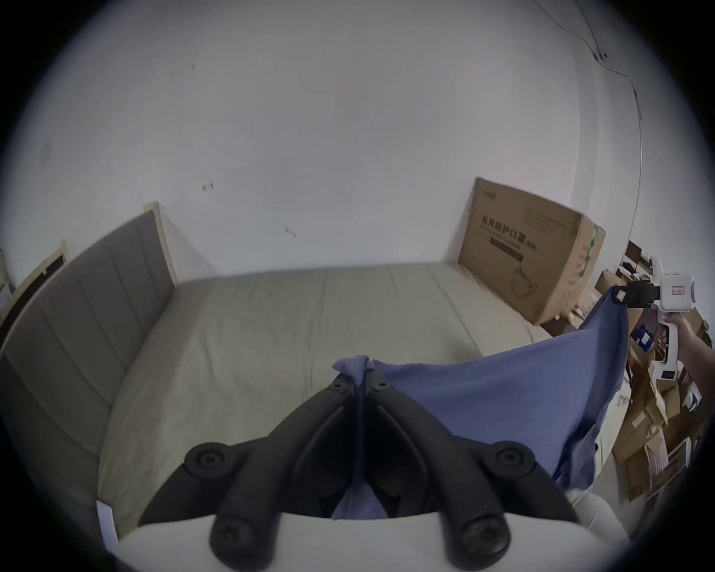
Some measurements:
[INFO] measured depth of the spot at (377, 172): 31.2 in
[INFO] measured depth of the spot at (399, 231): 38.1 in
[INFO] measured depth of the spot at (516, 330): 25.4 in
[INFO] measured depth of the spot at (450, 328): 25.4 in
[INFO] measured depth of the spot at (470, 193): 37.4 in
[INFO] measured depth of the spot at (292, 457): 1.9 in
[INFO] lens-to-spot at (346, 334) distance: 23.4 in
